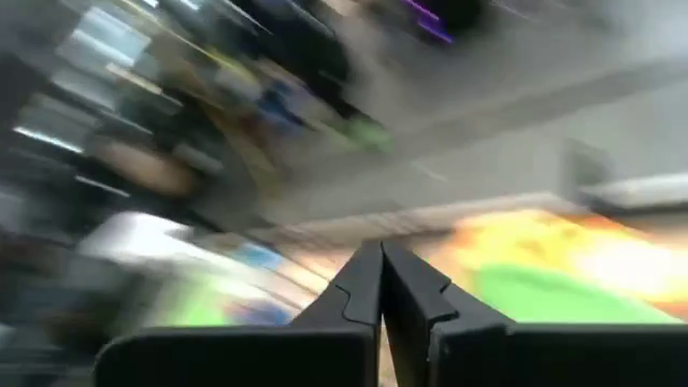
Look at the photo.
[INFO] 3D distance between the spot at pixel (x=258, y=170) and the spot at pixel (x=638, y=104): 282 cm.
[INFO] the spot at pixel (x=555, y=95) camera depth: 168 cm.
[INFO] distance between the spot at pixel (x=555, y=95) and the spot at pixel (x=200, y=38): 283 cm.
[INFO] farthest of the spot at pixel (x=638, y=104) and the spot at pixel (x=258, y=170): The spot at pixel (x=258, y=170).
